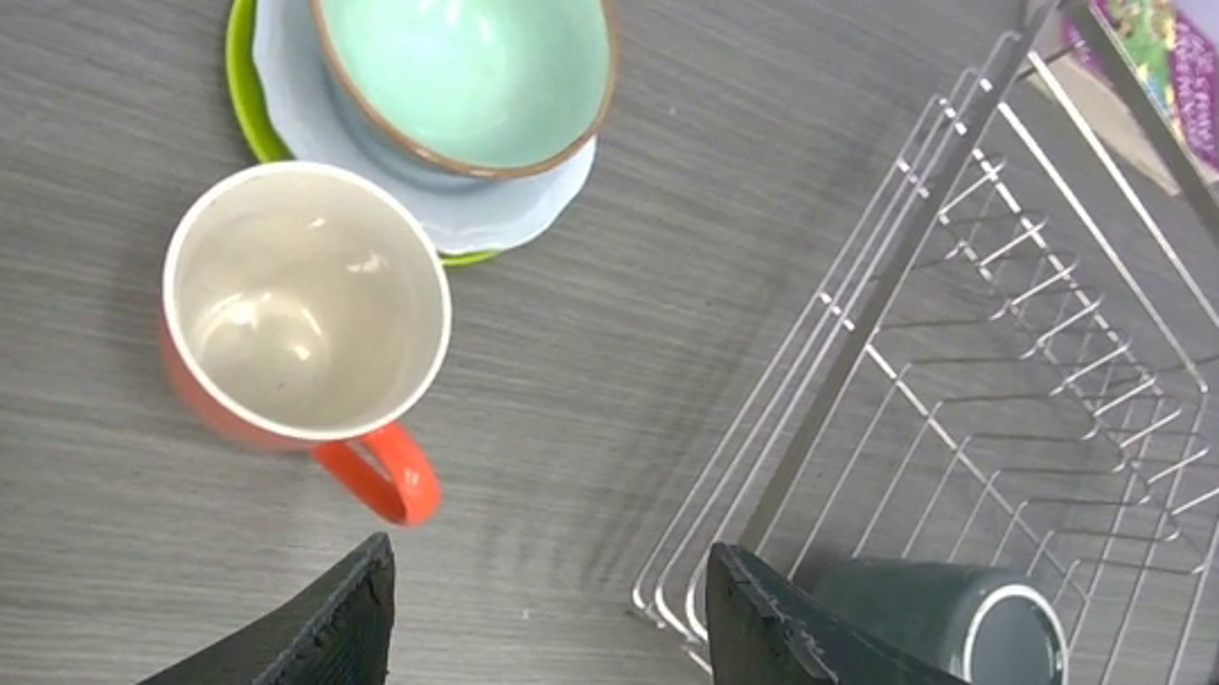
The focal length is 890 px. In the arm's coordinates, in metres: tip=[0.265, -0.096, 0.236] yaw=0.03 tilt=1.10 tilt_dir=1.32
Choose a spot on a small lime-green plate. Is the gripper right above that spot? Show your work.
Small lime-green plate: pixel (248, 104)
Where the gripper would land: (289, 569)
Offset right in the picture ≈ -0.028 m
Offset up in the picture ≈ 0.173 m
Picture right, in the arm's axes = (cos(yaw), sin(yaw)) = (cos(0.03), sin(0.03)) = (1.000, 0.030)
Picture up, in the arm's axes = (-sin(yaw), cos(yaw)) = (-0.030, 1.000)
Move = offset right × picture right + offset up × picture up = -0.028 × (1.000, 0.030) + 0.173 × (-0.030, 1.000) = (-0.033, 0.172) m
New position = tip + move = (0.265, -0.096) + (-0.033, 0.172) = (0.232, 0.076) m
Distance to move = √((-0.033)² + 0.172²) = 0.175 m
Lined up (within 0.02 m)? 0.175 ≥ 0.02, so no
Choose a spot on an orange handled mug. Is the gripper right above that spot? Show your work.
Orange handled mug: pixel (303, 285)
Where the gripper would land: (289, 569)
Offset right in the picture ≈ -0.004 m
Offset up in the picture ≈ 0.107 m
Picture right, in the arm's axes = (cos(yaw), sin(yaw)) = (cos(0.03), sin(0.03)) = (1.000, 0.030)
Picture up, in the arm's axes = (-sin(yaw), cos(yaw)) = (-0.030, 1.000)
Move = offset right × picture right + offset up × picture up = -0.004 × (1.000, 0.030) + 0.107 × (-0.030, 1.000) = (-0.007, 0.107) m
New position = tip + move = (0.265, -0.096) + (-0.007, 0.107) = (0.258, 0.011) m
Distance to move = √((-0.007)² + 0.107²) = 0.107 m
Lined up (within 0.02 m)? 0.107 ≥ 0.02, so no
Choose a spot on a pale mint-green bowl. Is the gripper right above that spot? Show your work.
Pale mint-green bowl: pixel (465, 30)
Where the gripper would land: (289, 569)
Offset right in the picture ≈ 0.055 m
Offset up in the picture ≈ 0.224 m
Picture right, in the arm's axes = (cos(yaw), sin(yaw)) = (cos(0.03), sin(0.03)) = (1.000, 0.030)
Picture up, in the arm's axes = (-sin(yaw), cos(yaw)) = (-0.030, 1.000)
Move = offset right × picture right + offset up × picture up = 0.055 × (1.000, 0.030) + 0.224 × (-0.030, 1.000) = (0.048, 0.226) m
New position = tip + move = (0.265, -0.096) + (0.048, 0.226) = (0.313, 0.130) m
Distance to move = √(0.048² + 0.226²) = 0.231 m
Lined up (within 0.02 m)? 0.231 ≥ 0.02, so no
